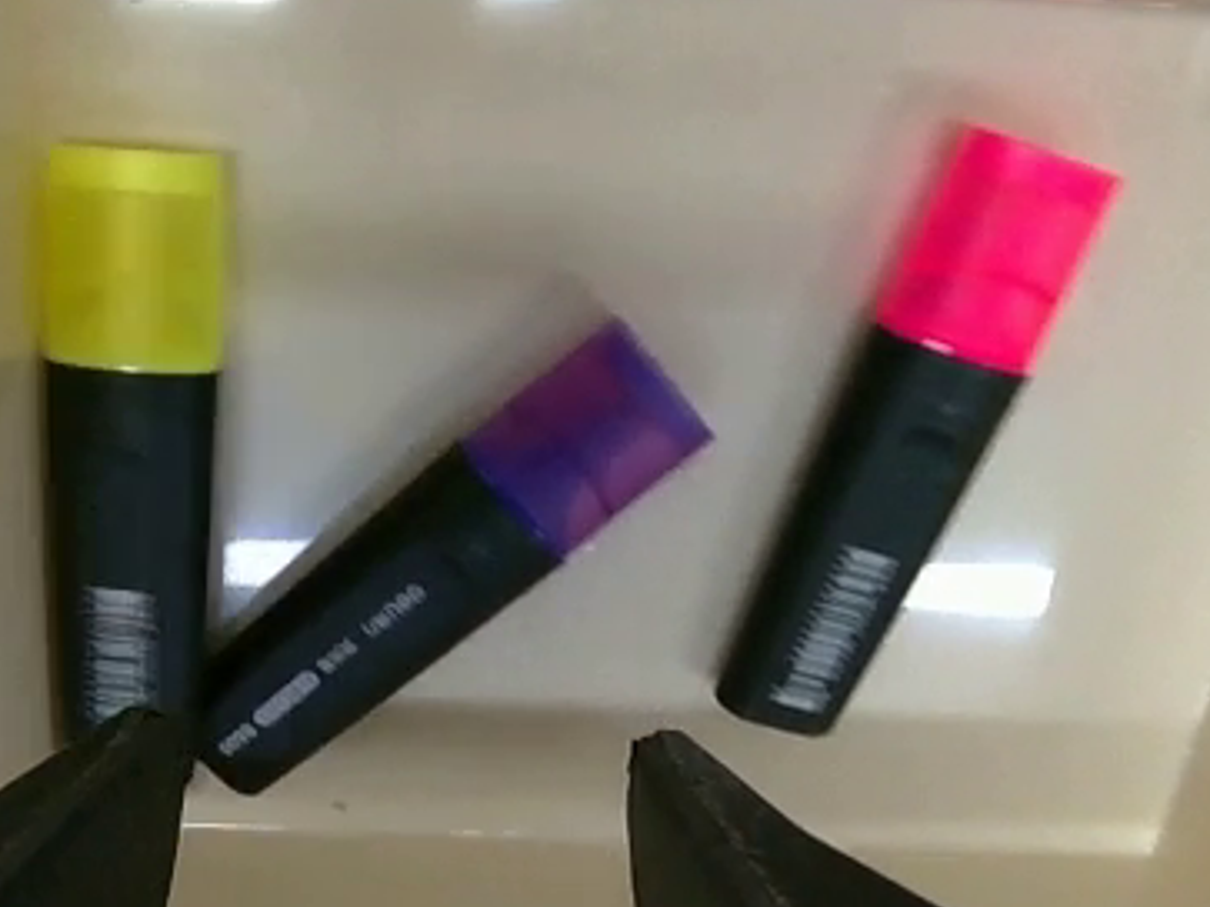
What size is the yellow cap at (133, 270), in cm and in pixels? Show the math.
Real span ≈ 3.2 cm
Edges: (133, 148), (133, 368)
Span in the image = 368 - 148 = 220 px
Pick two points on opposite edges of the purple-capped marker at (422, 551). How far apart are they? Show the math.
Real span ≈ 2.5 cm
Edges: (387, 508), (482, 624)
Span in the image = √((482 - 387)² + (624 - 508)²) = 150 px
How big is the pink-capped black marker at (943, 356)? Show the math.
Real span ≈ 10.3 cm
Edges: (768, 725), (1042, 151)
Span in the image = √((1042 - 768)² + (725 - 151)²) = 636 px
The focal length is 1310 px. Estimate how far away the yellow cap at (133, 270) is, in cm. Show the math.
Depth = focal length × real span / span in the image = 1310 × 3.2 / 220 = 19.1 cm
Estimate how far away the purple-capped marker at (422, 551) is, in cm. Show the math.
Depth = focal length × real span / span in the image = 1310 × 2.5 / 150 = 21.8 cm
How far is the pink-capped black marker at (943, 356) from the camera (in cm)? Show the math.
Depth = focal length × real span / span in the image = 1310 × 10.3 / 636 = 21.2 cm
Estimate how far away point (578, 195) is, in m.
0.207
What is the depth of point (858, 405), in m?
0.212
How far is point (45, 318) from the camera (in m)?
0.200
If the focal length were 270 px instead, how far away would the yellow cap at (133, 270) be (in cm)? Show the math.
Depth = focal length × real span / span in the image = 270 × 3.2 / 220 = 3.9 cm
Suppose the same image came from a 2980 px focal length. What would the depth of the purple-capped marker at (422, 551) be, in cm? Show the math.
Depth = focal length × real span / span in the image = 2980 × 2.5 / 150 = 49.7 cm
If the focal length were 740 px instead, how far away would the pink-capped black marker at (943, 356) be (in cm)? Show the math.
Depth = focal length × real span / span in the image = 740 × 10.3 / 636 = 12.0 cm
